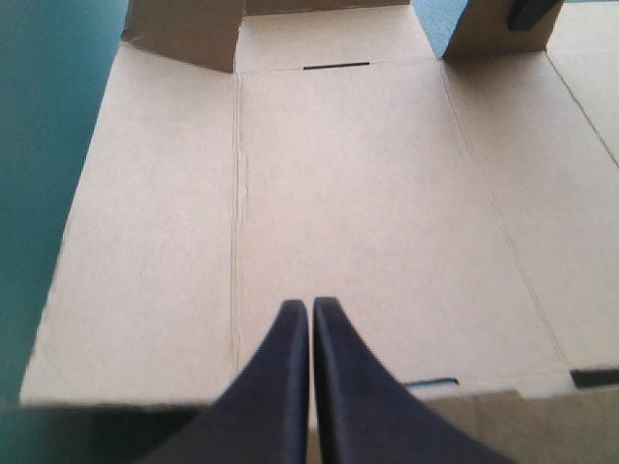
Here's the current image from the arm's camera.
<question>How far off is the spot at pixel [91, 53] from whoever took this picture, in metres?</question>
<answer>That's 0.462 m.</answer>
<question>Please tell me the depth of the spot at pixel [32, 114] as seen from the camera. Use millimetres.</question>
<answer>Maybe 405 mm.</answer>
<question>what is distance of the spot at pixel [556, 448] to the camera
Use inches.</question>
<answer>The depth is 9.3 in.</answer>
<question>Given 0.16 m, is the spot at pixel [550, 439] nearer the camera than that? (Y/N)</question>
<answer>N.</answer>
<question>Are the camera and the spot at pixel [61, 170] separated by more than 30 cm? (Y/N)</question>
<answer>Y.</answer>
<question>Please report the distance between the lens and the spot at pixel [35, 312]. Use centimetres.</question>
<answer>The depth is 28.9 cm.</answer>
